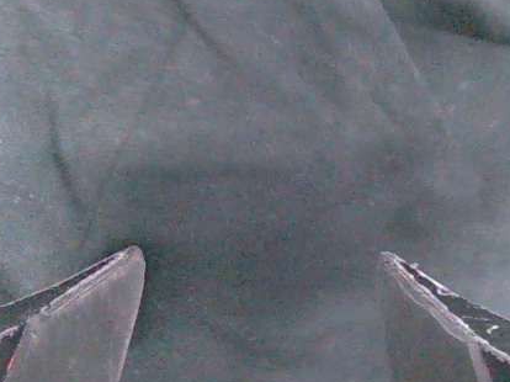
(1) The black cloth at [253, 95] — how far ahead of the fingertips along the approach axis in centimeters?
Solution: Roughly 3.9 cm.
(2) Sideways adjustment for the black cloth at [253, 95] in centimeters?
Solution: Left: 0.1 cm.
